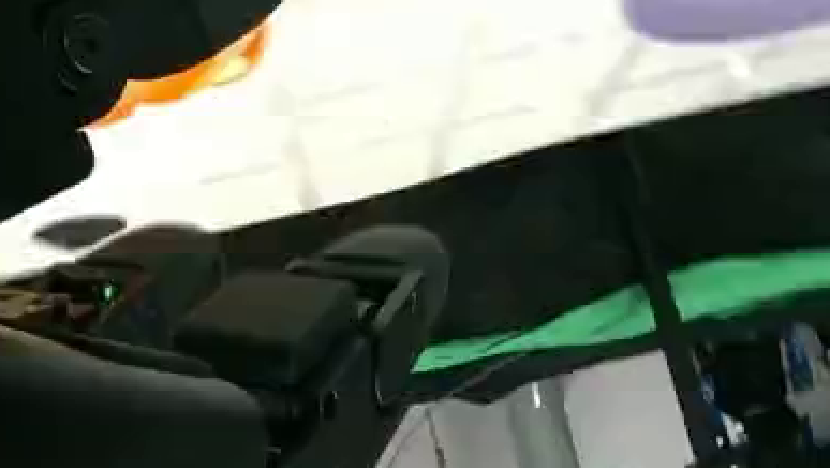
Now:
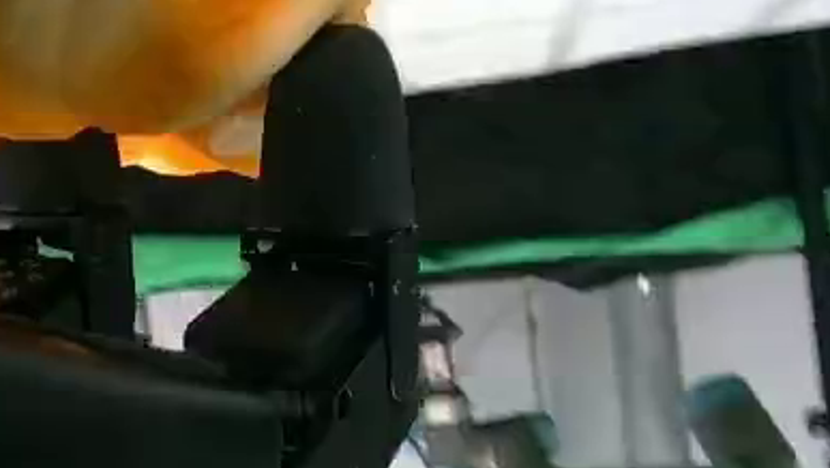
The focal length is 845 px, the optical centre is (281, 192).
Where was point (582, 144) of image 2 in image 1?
[463, 256]
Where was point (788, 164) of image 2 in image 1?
[632, 255]
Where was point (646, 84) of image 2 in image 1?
[509, 200]
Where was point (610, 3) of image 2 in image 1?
[470, 116]
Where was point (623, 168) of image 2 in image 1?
[500, 273]
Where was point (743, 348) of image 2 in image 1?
[632, 448]
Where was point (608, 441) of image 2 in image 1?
out of view
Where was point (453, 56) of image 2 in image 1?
[355, 170]
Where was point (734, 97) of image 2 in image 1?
[581, 205]
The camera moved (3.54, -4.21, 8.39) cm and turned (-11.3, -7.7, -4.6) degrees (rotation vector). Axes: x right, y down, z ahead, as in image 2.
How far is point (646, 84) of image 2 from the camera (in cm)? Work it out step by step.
Match in image 1: (509, 200)
Lens distortion: small
Corrected for the turn = (509, 200) rotated by (11.3, 7.7, 4.6) degrees = (647, 52)
Disparity in y = 52 - 84 = -32 px
Pixels from centre = 52 - 192 = -140 px
Depth = (focal length * move down - pixels from centre * move ahead) / disparity = (845 * (-4.21) - (-140) * 8.39) / (-32) = (-3557.45 - (-1174.6)) / (-32) = -2382.85 / (-32) = 74.5 cm
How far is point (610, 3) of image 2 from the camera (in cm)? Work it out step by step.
Match in image 1: (470, 116)
Lens distortion: small
Corrected for the turn = (470, 116) rotated by (11.3, 7.7, 4.6) degrees = (617, -43)
Disparity in y = -43 - 3 = -46 px
Pixels from centre = -43 - 192 = -235 px
Depth = (focal length * move down - pixels from centre * move ahead) / disparity = (845 * (-4.21) - (-235) * 8.39) / (-46) = (-3557.45 - (-1971.65)) / (-46) = -1585.8 / (-46) = 34.5 cm
